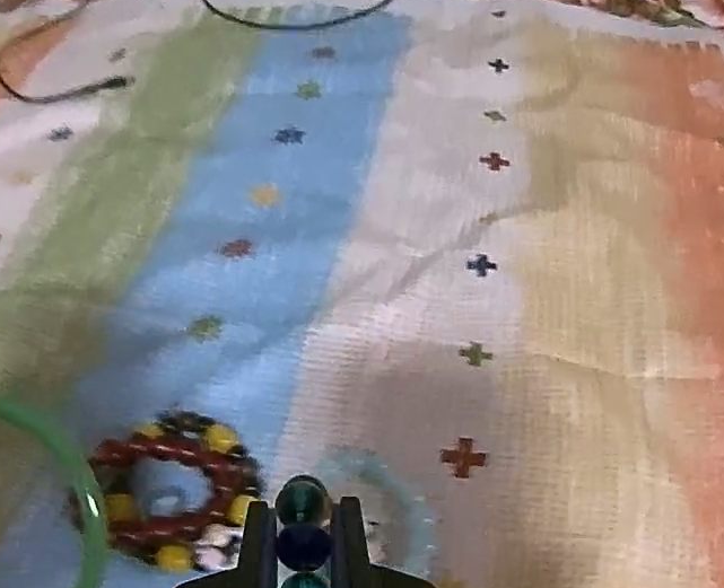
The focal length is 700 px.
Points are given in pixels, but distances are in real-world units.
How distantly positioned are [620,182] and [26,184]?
0.40 meters

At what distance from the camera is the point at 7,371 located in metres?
0.34

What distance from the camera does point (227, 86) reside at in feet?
1.70

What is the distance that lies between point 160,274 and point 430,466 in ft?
0.62

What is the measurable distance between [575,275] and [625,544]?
15.0 centimetres

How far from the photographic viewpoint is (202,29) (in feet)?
1.94

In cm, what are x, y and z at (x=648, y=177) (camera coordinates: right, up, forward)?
(18.7, 7.8, 42.3)

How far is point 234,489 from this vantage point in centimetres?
29.0

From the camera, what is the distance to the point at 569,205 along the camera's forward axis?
39.7cm

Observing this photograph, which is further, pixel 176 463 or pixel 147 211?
pixel 147 211

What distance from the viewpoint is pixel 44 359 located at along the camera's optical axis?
34.4 centimetres

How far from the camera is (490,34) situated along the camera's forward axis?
0.56m

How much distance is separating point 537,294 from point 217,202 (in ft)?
0.66

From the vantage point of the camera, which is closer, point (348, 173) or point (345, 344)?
point (345, 344)

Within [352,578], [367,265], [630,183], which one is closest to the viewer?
[352,578]

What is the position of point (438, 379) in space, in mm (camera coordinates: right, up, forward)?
(36, -40, 324)

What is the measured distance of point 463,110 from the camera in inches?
19.07

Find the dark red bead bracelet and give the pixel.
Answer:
(171, 498)
